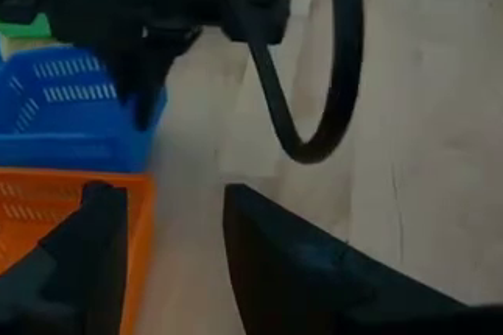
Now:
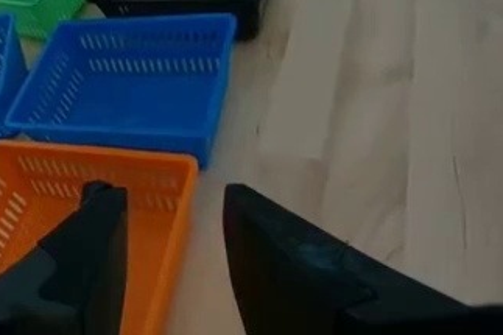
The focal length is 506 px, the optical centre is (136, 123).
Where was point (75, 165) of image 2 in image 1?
[45, 189]
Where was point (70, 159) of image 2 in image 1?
[40, 182]
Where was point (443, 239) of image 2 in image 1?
[383, 246]
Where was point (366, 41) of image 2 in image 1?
[316, 68]
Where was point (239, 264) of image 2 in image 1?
on the gripper
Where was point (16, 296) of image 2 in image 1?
on the gripper
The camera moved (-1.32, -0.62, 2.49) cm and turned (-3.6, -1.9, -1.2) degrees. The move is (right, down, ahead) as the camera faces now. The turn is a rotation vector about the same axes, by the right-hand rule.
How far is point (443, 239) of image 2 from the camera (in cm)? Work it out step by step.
Same point in image 1: (383, 246)
Lens distortion: small
Corrected for the turn = (383, 246) rotated by (3.6, 1.9, 1.2) degrees = (398, 220)
Parallax in x = 398 - 443 = -45 px
Pixels from centre = 398 - 136 = 262 px
Depth = (focal length * move right - pixels from centre * move ahead) / parallax = (506 * (-1.32) - 262 * 2.49) / (-45) = (-667.92 - 652.38) / (-45) = -1320.3 / (-45) = 29.3 cm
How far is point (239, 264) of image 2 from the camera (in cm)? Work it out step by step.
Same point in image 1: it moves with the camera, so can't triangulate
Depth by eye: about 9.4 cm
